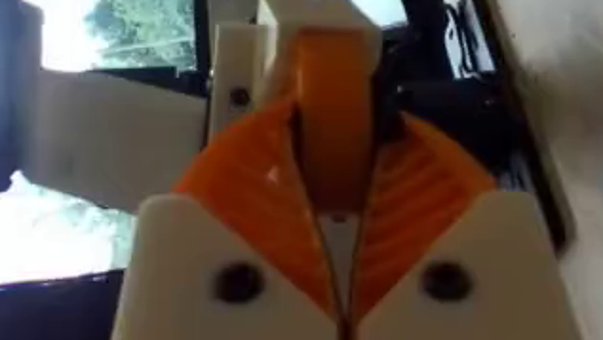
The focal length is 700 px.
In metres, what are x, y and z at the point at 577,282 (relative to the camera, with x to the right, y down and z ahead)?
(0.152, 0.061, 0.386)

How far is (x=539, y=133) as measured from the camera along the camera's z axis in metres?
0.415

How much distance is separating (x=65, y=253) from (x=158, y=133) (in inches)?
127.69

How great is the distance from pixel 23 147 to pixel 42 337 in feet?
8.126

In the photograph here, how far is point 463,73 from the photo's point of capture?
20.36 inches

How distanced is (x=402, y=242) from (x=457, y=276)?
0.020 metres

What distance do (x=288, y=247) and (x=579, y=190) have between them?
0.891 feet

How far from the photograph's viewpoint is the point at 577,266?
38.4 centimetres

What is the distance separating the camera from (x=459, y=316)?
0.128 m

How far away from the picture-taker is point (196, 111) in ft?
1.024

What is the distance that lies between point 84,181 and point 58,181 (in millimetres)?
14

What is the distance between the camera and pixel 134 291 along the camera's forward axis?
0.137 m

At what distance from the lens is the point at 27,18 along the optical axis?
0.320 meters

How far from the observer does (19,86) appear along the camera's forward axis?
324mm

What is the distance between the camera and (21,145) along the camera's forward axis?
1.093 ft

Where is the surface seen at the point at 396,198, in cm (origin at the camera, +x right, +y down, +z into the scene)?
(2.3, 0.7, 16.6)

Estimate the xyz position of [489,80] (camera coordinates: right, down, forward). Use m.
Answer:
(0.127, -0.060, 0.462)
